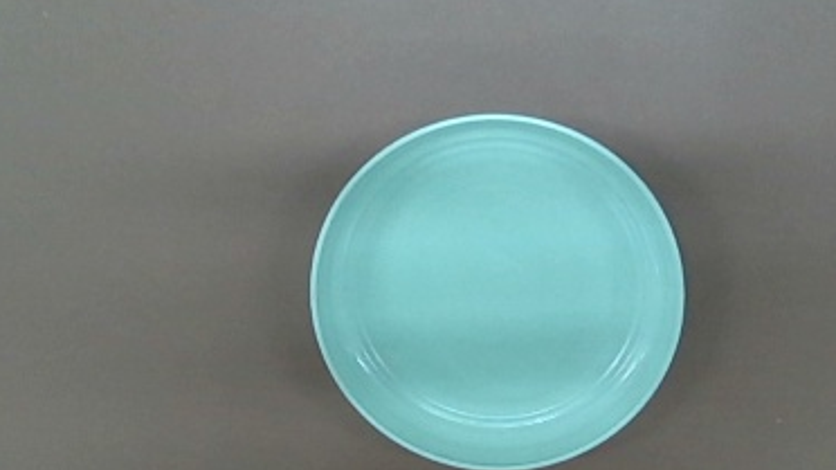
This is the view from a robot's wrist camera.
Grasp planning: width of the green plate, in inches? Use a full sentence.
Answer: From the image, the width of the green plate is estimated at 7.7 inches.
